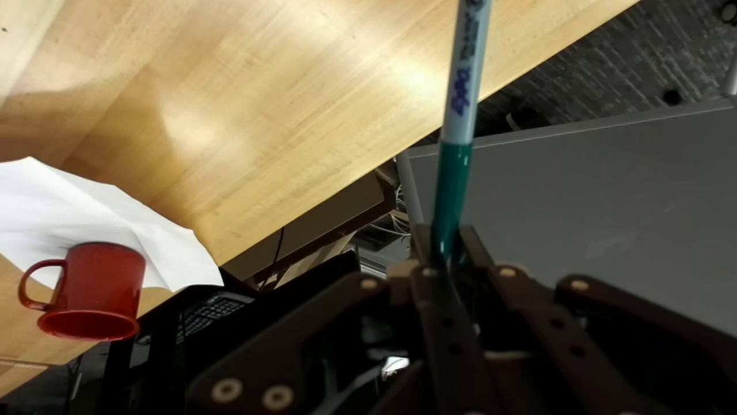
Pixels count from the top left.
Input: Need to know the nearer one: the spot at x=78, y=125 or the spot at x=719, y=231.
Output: spot at x=78, y=125
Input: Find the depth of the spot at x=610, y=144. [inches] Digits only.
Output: 56.7
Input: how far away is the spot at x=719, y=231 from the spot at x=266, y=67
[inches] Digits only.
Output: 63.1
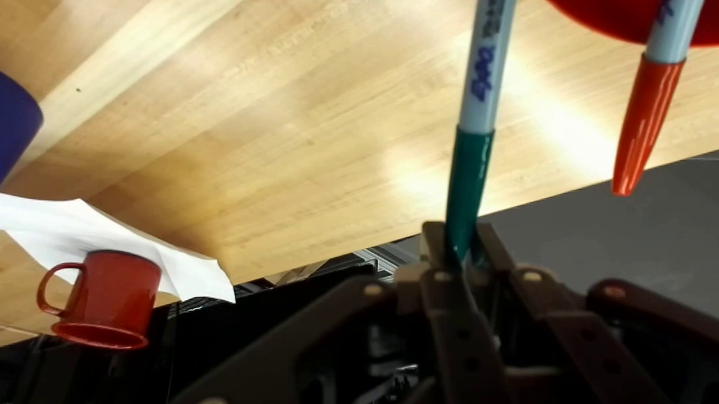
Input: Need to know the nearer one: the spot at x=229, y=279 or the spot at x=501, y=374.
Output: spot at x=501, y=374
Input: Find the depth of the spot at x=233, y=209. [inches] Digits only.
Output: 16.5
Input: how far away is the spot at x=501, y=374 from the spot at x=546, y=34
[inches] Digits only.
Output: 8.2
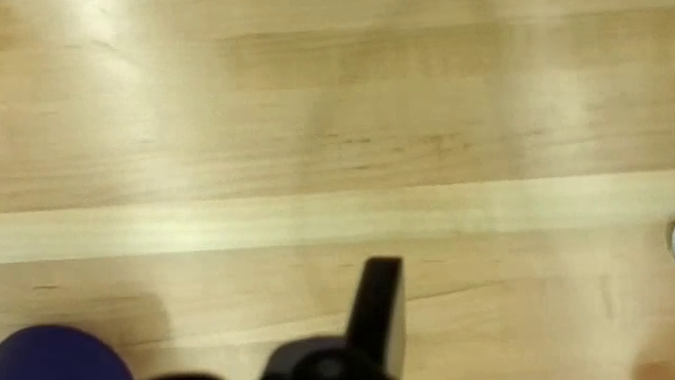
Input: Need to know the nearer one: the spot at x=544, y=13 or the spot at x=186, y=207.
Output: spot at x=544, y=13
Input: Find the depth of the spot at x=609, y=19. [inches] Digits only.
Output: 13.7
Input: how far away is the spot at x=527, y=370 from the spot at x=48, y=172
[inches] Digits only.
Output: 10.3
